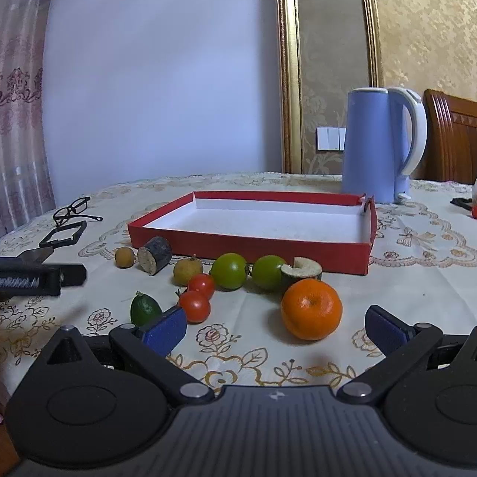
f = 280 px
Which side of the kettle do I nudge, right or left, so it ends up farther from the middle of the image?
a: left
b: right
a
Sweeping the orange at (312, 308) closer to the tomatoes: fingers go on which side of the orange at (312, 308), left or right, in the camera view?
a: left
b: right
b
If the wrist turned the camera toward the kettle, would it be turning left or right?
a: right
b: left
a
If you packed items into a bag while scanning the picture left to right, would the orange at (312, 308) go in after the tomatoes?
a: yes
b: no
a
